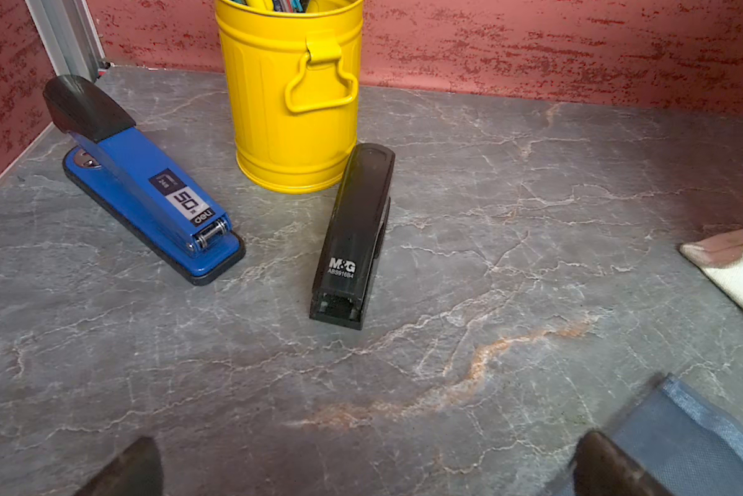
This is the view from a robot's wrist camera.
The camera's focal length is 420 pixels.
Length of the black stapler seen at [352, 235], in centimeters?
10.3 centimeters
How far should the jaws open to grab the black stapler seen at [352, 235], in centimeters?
3.0 centimeters
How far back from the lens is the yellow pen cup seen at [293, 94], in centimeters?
24.5 centimeters
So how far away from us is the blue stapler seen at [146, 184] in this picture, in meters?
0.226 meters
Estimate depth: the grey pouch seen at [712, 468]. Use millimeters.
192 millimeters
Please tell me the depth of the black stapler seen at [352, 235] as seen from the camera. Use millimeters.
219 millimeters
